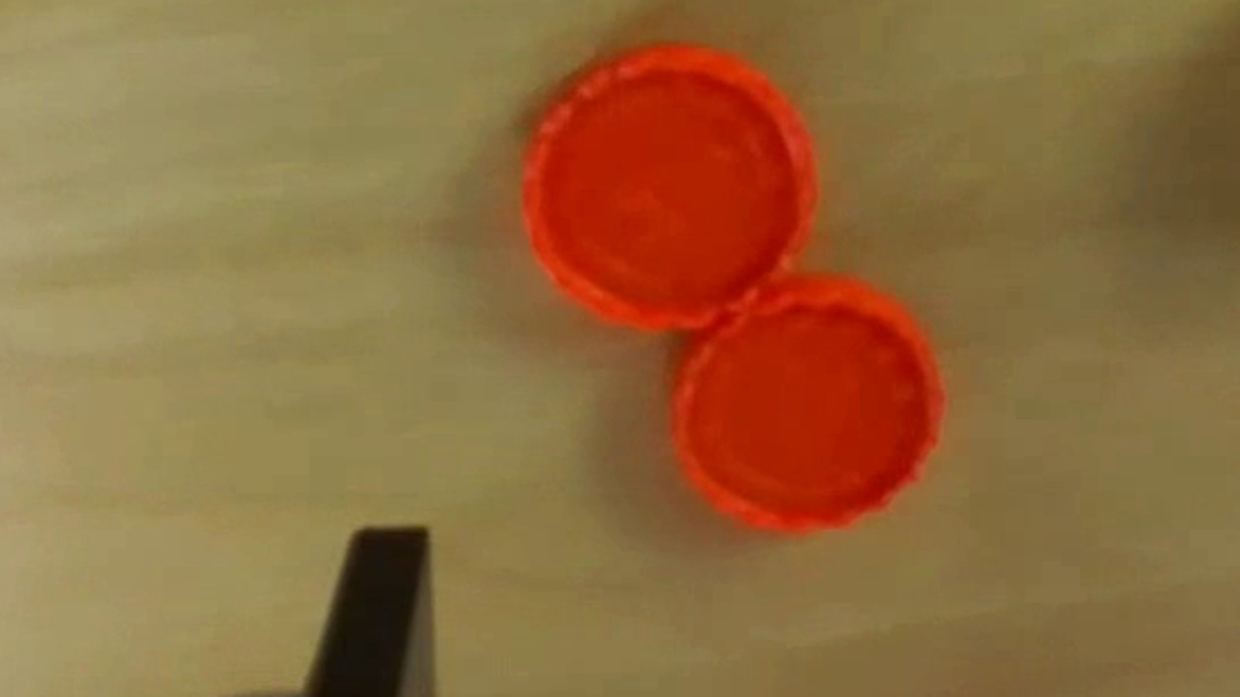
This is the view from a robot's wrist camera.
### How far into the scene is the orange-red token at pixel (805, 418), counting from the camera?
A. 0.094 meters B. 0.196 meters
B

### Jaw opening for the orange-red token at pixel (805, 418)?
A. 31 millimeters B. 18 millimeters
A

